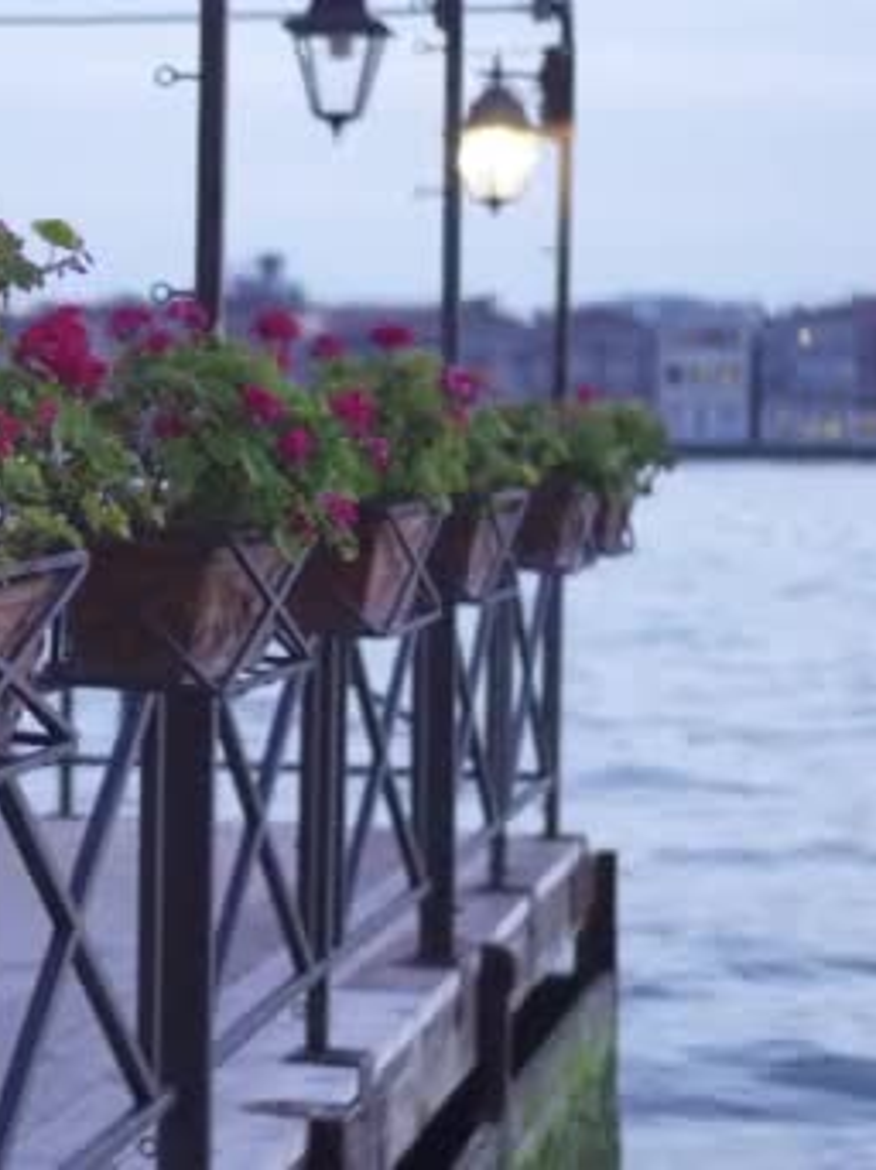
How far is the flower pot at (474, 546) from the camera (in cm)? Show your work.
Edges: (497, 491), (466, 602)
Physical size: about 23.0 cm
Apparent size = sqrt((497 - 466)^2 + (602 - 491)^2) = 115 px
Focal length: about 3040 px
Distance = focal length * physical size / apparent size = 3040 * 23.0 / 115 = 608.0 cm
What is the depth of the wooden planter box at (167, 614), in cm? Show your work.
Edges: (64, 614), (274, 614)
Physical size: about 25.5 cm
Apparent size = 274 - 64 = 210 px
Distance = focal length * physical size / apparent size = 3040 * 25.5 / 210 = 369.1 cm
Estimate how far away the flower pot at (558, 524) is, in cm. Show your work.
Edges: (574, 480), (544, 573)
Physical size: about 25.0 cm
Apparent size = sqrt((574 - 544)^2 + (573 - 480)^2) = 98 px
Distance = focal length * physical size / apparent size = 3040 * 25.0 / 98 = 775.5 cm
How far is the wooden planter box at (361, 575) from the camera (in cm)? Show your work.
Edges: (300, 628), (441, 513)
Physical size: about 28.3 cm
Apparent size = sqrt((441 - 300)^2 + (628 - 513)^2) = 182 px
Distance = focal length * physical size / apparent size = 3040 * 28.3 / 182 = 472.7 cm
